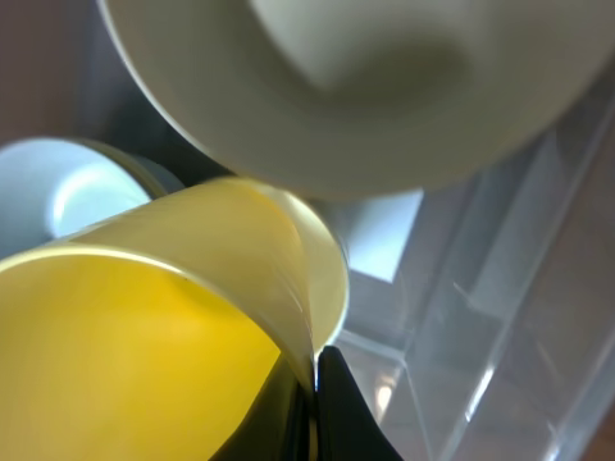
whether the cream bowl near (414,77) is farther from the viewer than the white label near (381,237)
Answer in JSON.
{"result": false}

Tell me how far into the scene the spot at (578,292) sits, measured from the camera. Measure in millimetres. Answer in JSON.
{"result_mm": 221}

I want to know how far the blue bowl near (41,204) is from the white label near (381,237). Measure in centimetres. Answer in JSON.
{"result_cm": 19.3}

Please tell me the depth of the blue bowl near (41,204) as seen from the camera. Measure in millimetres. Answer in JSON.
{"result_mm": 234}

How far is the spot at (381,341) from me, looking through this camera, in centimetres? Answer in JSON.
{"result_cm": 24.6}

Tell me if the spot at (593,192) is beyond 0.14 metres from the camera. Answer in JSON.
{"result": true}

